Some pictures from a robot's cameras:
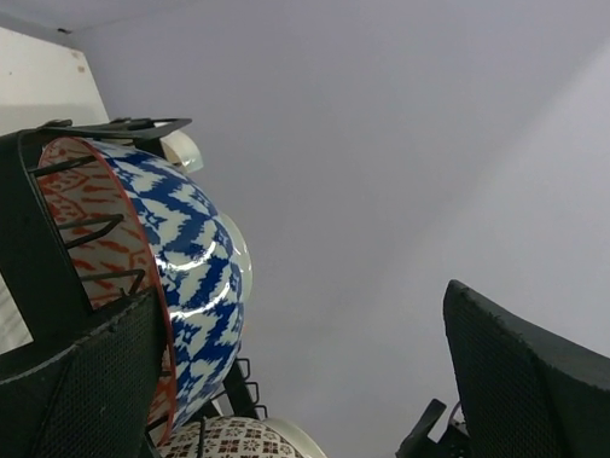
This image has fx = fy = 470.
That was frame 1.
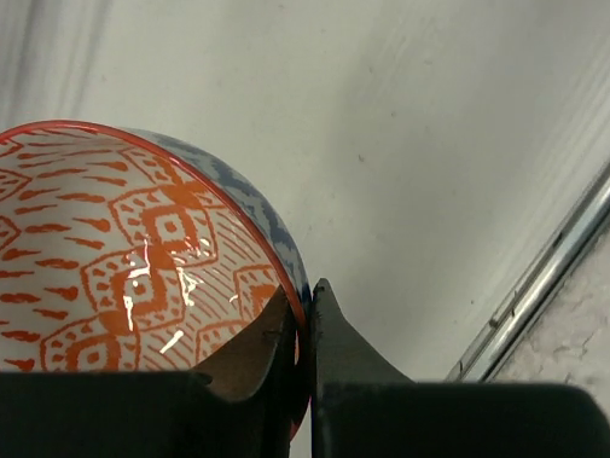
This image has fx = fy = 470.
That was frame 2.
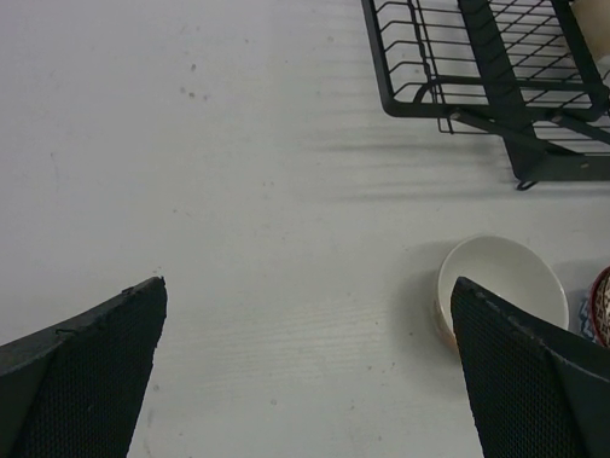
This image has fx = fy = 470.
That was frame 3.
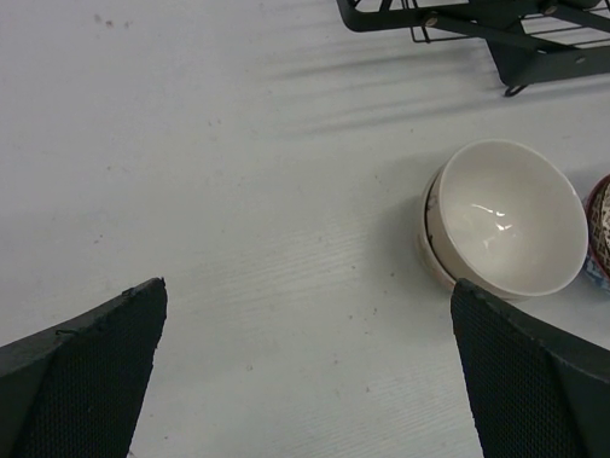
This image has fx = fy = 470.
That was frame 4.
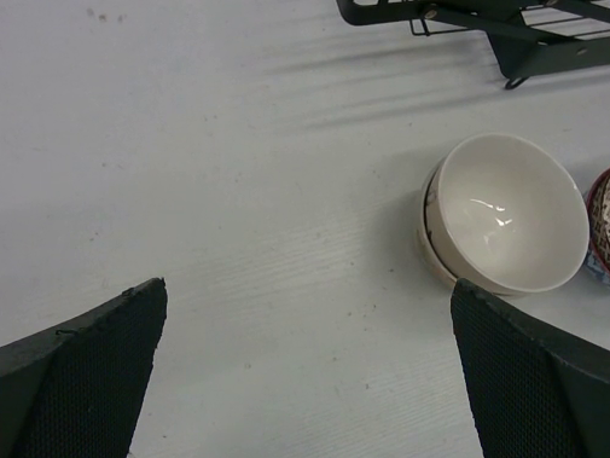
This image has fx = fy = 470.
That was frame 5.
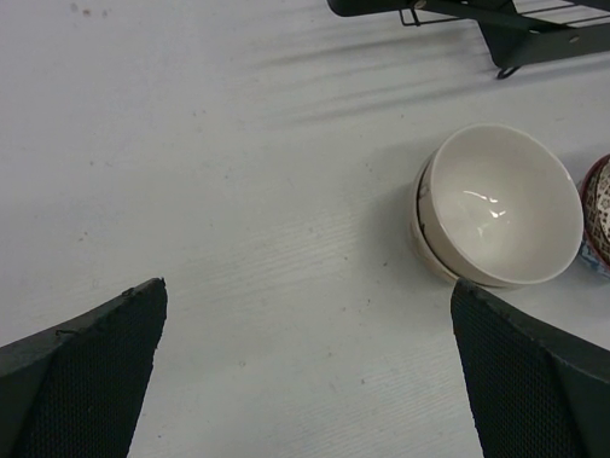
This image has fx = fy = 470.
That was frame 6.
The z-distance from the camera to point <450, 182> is three hundred sixty-three millimetres.
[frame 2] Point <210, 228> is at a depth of one hundred sixty-four millimetres.
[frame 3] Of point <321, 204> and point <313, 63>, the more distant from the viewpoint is point <313, 63>.
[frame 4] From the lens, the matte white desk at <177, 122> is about three hundred ninety-six millimetres away.
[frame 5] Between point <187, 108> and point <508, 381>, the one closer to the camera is point <508, 381>.
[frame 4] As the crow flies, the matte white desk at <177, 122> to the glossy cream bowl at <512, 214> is two hundred eighty-four millimetres.
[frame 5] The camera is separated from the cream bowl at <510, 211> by three hundred sixty-nine millimetres.
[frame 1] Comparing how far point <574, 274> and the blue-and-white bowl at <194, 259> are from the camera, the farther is point <574, 274>.
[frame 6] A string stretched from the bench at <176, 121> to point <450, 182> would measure two hundred twenty-three millimetres.
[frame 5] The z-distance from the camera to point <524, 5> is three hundred twenty-six millimetres.
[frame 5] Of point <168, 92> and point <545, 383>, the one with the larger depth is point <168, 92>.
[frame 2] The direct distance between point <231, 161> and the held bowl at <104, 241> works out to one hundred sixty millimetres.
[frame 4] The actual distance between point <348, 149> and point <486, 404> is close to three hundred eighteen millimetres.
